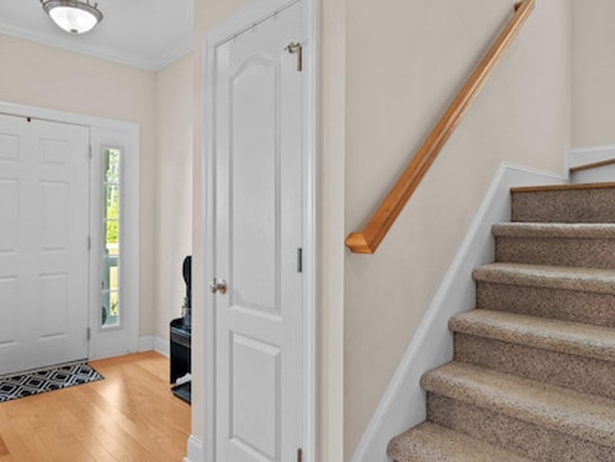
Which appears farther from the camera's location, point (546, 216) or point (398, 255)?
point (546, 216)

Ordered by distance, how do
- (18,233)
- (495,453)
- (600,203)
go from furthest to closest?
(18,233)
(600,203)
(495,453)

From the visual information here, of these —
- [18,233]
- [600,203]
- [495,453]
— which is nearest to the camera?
[495,453]

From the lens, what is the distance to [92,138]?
392cm

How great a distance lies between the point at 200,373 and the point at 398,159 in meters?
1.41

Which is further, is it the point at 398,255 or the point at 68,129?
the point at 68,129

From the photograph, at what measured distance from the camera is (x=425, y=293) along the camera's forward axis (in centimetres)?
191

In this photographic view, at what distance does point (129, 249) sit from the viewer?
4.15 metres

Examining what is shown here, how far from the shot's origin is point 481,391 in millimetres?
1714

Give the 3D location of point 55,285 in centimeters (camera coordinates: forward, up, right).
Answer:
(376, -43, -202)

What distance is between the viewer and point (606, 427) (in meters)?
1.44

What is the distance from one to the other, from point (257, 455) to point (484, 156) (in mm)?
1686

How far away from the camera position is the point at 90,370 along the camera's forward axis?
3.69 m

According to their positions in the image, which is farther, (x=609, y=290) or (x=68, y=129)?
(x=68, y=129)

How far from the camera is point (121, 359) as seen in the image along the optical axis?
4025mm

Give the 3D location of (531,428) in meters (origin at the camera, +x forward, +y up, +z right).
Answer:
(1.61, -0.66, 0.76)

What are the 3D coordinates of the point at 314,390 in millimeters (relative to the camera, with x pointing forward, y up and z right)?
(1685, -563, 23)

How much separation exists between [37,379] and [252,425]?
2.30m

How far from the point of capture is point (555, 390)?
5.62 feet

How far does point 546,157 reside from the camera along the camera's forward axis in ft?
9.38

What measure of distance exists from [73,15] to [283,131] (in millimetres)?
1918

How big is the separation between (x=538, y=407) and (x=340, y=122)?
3.78 ft

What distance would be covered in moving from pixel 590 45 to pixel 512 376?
2.42 meters
